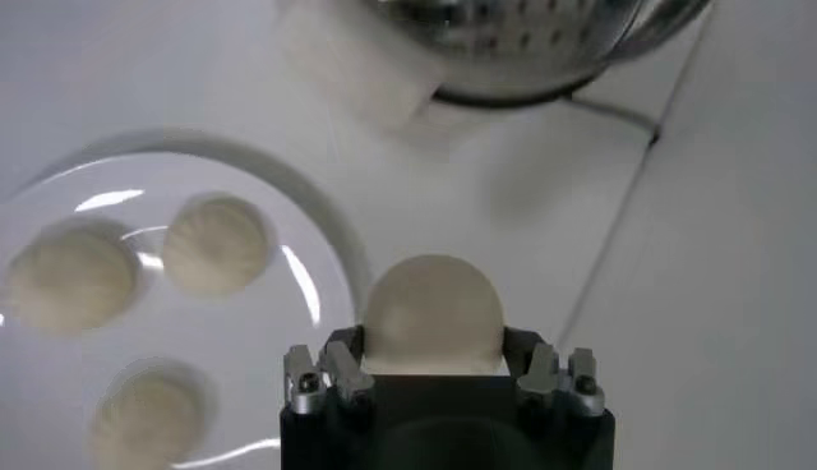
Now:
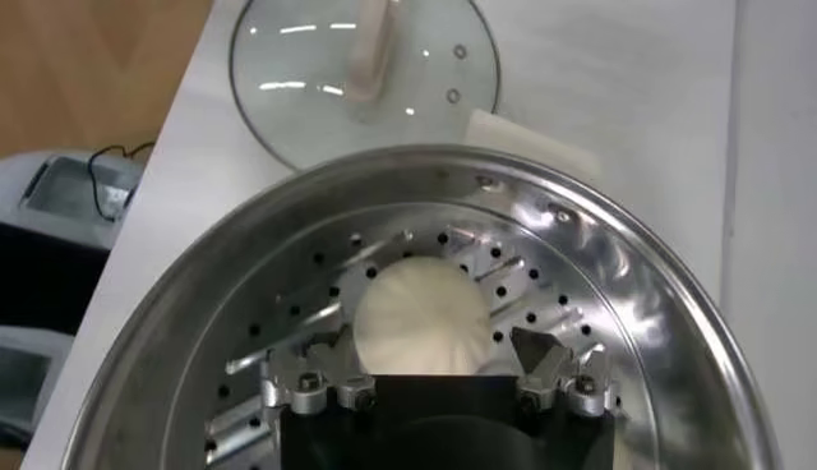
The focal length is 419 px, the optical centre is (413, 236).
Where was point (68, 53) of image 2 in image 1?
out of view
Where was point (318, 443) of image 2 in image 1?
on the gripper
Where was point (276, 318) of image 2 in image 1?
out of view
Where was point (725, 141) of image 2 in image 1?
out of view
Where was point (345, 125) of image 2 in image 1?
out of view
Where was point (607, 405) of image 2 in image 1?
on the gripper
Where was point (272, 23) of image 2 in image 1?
out of view
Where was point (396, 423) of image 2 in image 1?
on the gripper
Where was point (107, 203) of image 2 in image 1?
out of view
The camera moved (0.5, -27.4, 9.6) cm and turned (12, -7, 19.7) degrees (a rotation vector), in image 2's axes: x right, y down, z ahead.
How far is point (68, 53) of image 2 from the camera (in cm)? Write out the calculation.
Match in image 1: out of view, so can't triangulate
Estimated depth ≈ 121.1 cm
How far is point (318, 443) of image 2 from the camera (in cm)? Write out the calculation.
Match in image 1: it moves with the camera, so can't triangulate
Estimated depth ≈ 12.8 cm
